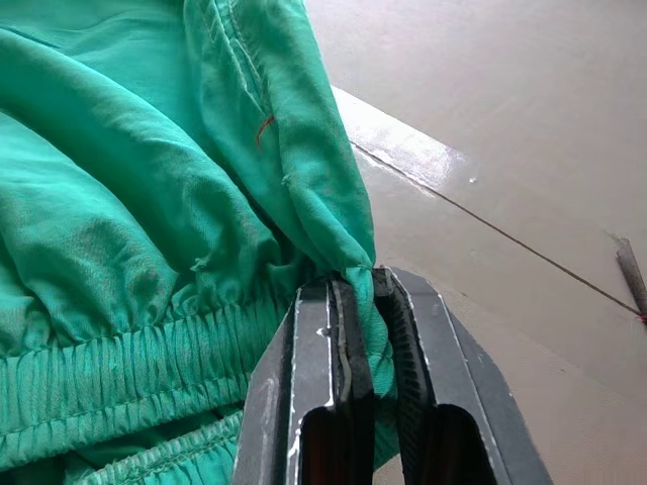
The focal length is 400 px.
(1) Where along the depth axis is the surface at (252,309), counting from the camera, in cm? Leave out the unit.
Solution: 9.8
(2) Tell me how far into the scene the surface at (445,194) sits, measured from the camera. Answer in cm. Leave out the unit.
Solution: 15.7
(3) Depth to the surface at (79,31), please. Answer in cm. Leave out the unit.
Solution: 16.4
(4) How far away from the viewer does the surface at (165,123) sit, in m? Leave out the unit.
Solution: 0.117
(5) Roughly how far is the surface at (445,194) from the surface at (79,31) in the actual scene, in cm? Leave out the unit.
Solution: 16.7
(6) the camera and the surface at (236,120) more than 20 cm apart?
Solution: No
